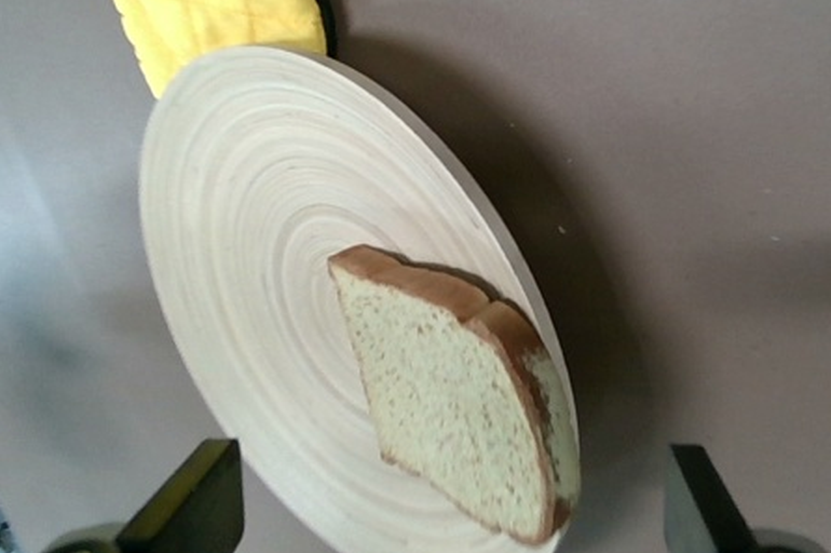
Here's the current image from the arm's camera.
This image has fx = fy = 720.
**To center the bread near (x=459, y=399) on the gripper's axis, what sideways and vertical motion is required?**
The gripper should go 0.9 cm left and 4.2 cm down.

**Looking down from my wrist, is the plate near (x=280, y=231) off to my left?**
Yes

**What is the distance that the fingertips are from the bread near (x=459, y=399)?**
Around 14.3 cm, I'd say.

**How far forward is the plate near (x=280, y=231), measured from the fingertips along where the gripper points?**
I'd say 25.0 cm.

